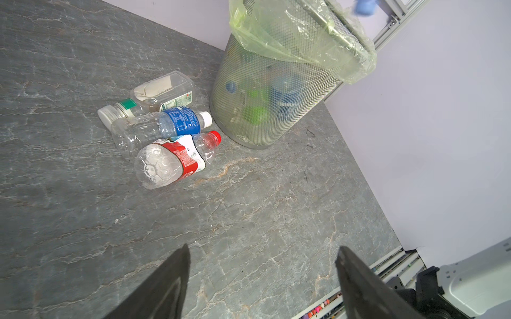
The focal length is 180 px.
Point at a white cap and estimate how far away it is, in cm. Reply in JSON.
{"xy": [208, 121], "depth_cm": 37.3}
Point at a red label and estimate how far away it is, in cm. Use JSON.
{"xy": [189, 163], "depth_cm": 27.4}
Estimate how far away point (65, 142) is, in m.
0.26
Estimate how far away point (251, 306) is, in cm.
28.5
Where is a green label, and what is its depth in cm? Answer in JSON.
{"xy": [128, 103], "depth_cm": 29.7}
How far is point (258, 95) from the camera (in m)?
0.34
